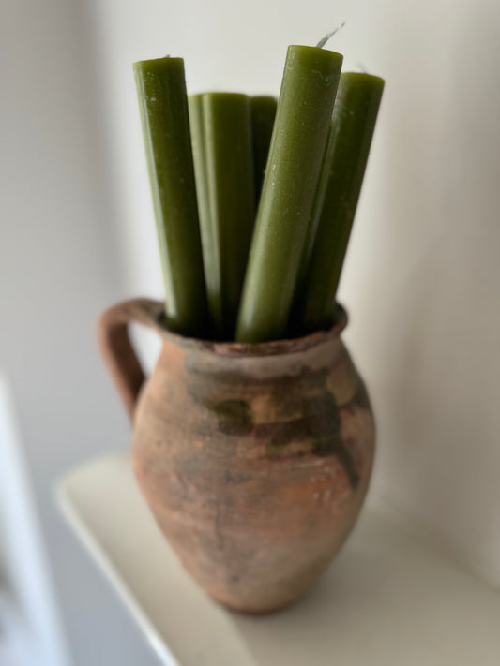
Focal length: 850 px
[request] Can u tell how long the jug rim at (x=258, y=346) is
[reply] 8.7cm.
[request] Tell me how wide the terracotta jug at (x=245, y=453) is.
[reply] 12.4cm.
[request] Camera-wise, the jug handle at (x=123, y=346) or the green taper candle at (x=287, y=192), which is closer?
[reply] The green taper candle.
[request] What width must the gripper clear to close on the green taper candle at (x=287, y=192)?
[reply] 2.2cm.
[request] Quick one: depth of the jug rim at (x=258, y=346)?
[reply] 41.3cm.
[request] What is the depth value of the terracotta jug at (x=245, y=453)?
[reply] 42.1cm.
